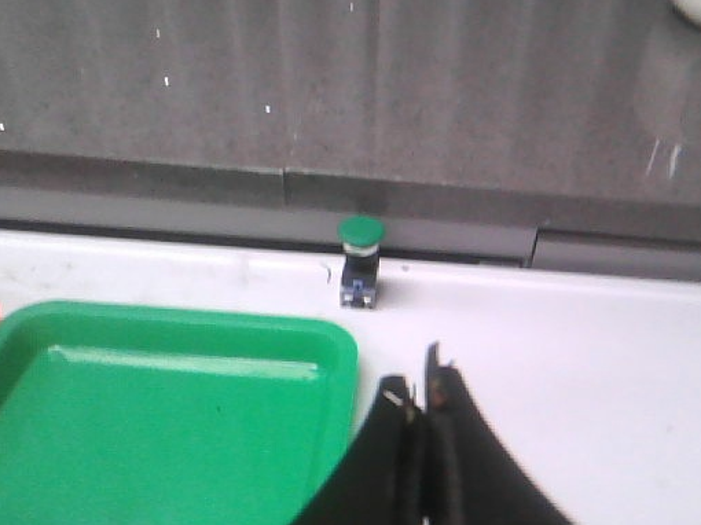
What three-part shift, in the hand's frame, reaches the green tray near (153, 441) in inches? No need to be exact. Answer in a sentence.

Go 7 in to the left, 9 in down and 11 in forward.

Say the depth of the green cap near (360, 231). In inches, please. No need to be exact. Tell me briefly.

21 in, roughly.

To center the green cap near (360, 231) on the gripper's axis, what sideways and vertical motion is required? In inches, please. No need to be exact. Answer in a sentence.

The alignment correction needed for the green cap near (360, 231) in the tool frame is 2 in to the left and 4 in down.

